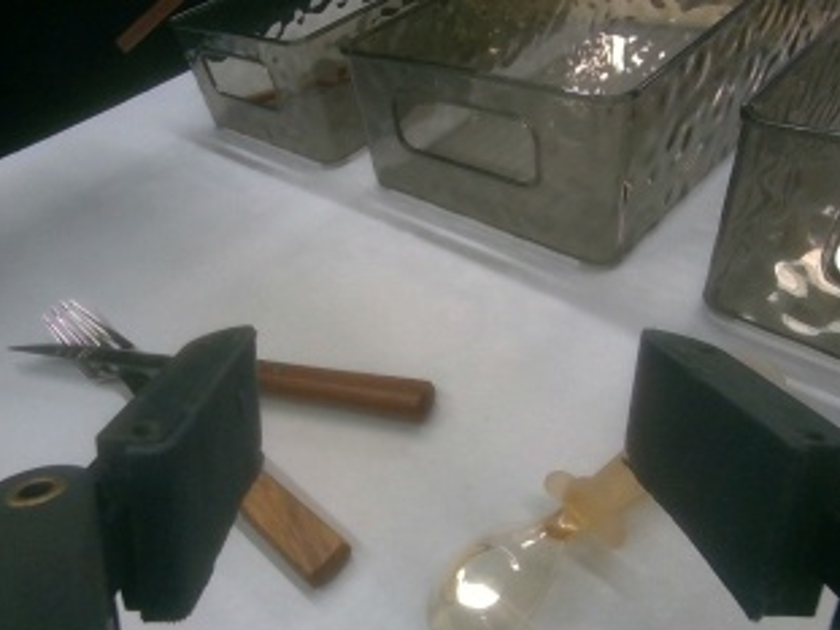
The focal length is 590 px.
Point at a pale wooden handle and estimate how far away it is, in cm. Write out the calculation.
Position in the image: (301, 536)
Endpoints: (275, 547), (311, 511)
Size in pixels = sqrt((311 - 275)^2 + (547 - 511)^2) = 51 px
Real size: about 1.5 cm
Depth = focal length * real size / size in pixels = 590 * 1.5 / 51 = 17.4 cm
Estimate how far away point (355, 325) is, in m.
0.26
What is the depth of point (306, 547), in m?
0.17
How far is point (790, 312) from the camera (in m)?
0.19
